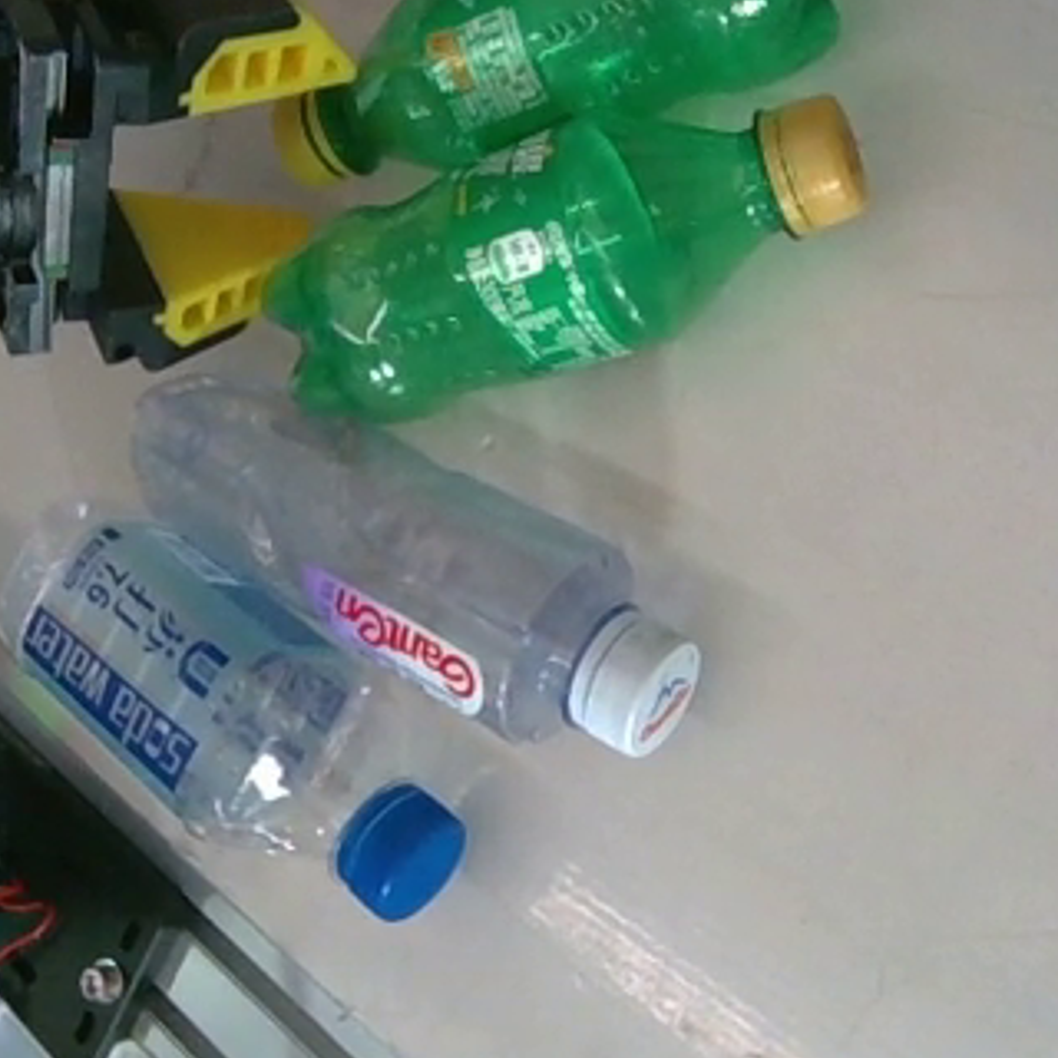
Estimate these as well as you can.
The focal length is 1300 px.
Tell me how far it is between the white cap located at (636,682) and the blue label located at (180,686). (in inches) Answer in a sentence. The direct distance between the white cap located at (636,682) and the blue label located at (180,686) works out to 5.0 inches.
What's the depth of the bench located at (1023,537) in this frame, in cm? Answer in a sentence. The bench located at (1023,537) appears at a camera distance of 30.1 centimetres.
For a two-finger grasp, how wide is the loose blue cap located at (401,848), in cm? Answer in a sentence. The span of the loose blue cap located at (401,848) from edge to edge is 3.2 centimetres.
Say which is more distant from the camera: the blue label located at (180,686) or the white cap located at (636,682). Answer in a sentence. Measured from the camera, the farther of the blue label located at (180,686) and the white cap located at (636,682) is the blue label.
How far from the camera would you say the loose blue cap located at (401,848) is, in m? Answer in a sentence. The loose blue cap located at (401,848) is at a depth of 0.328 metres.
